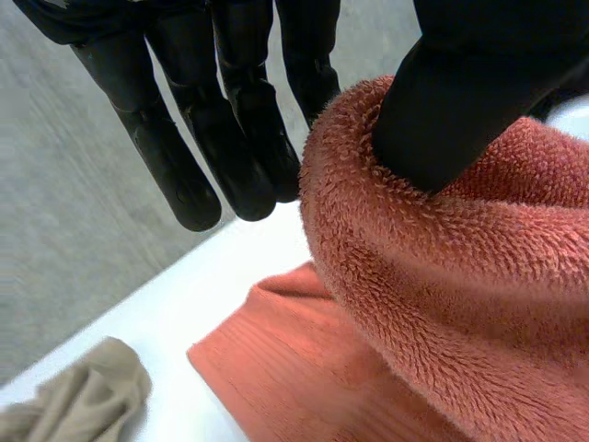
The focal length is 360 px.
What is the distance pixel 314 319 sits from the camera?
0.34 m

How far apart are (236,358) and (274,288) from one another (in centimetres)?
9.3

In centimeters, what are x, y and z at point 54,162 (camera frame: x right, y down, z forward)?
(-37.1, -9.5, 55.3)

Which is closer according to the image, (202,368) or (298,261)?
(202,368)

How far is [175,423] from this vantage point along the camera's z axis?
30.0 centimetres

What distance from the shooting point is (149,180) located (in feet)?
2.11

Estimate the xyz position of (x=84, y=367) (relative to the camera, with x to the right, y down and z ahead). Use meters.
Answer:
(-0.212, 0.144, 0.359)

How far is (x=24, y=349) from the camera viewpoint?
548 mm

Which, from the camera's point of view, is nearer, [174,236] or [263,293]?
[263,293]

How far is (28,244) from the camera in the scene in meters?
0.54

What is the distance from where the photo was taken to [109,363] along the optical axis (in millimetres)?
367

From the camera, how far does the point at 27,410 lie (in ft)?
0.99

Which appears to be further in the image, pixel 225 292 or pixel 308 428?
pixel 225 292

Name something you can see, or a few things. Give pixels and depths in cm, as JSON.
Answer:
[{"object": "beige cloth", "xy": [84, 397], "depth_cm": 31.5}]

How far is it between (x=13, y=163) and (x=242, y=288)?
0.39 metres

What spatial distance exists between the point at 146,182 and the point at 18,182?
0.18 metres

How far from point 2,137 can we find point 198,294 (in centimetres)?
36.2

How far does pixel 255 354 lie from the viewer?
1.086ft
